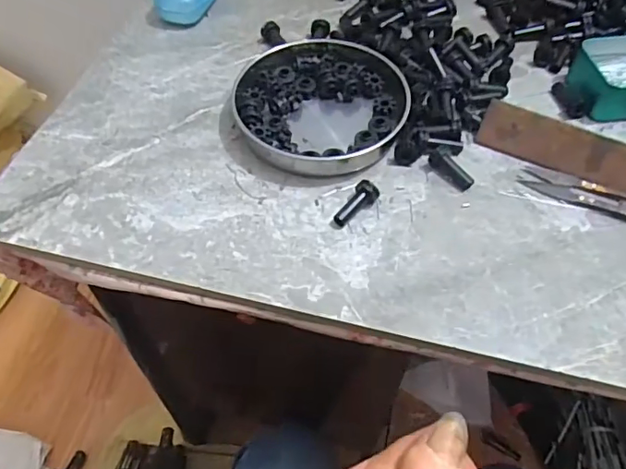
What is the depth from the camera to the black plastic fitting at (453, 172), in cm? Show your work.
Opposite edges: (431, 151), (469, 188)
Physical span parallel to the image plane ≈ 4.1 cm
Apparent span = √((469 - 431)² + (188 - 151)²) = 53 px
Focal length ≈ 540 px
Depth = focal length · physical span / apparent span = 540 · 4.1 / 53 = 41.8 cm
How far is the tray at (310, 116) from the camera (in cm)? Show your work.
Opposite edges: (231, 107), (411, 107)
Physical span parallel to the image plane ≈ 14.8 cm
Apparent span = 411 - 231 = 180 px
Depth = focal length · physical span / apparent span = 540 · 14.8 / 180 = 44.4 cm
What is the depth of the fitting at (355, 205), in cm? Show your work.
Opposite edges: (373, 183), (337, 227)
Physical span parallel to the image plane ≈ 4.1 cm
Apparent span = √((373 - 337)² + (227 - 183)²) = 57 px
Depth = focal length · physical span / apparent span = 540 · 4.1 / 57 = 38.8 cm
